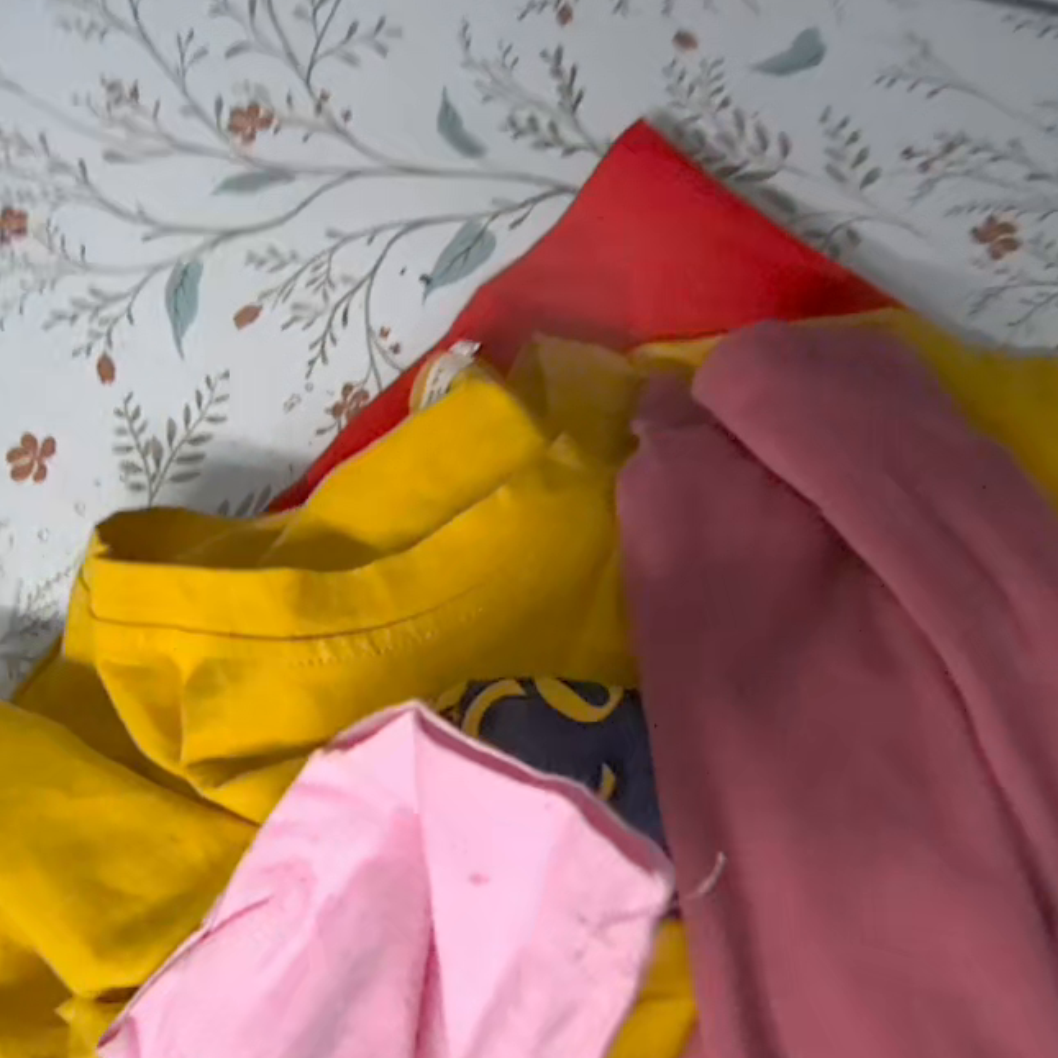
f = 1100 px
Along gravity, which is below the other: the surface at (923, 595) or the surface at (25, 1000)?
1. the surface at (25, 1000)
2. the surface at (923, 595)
1

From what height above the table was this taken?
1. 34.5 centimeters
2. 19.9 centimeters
1

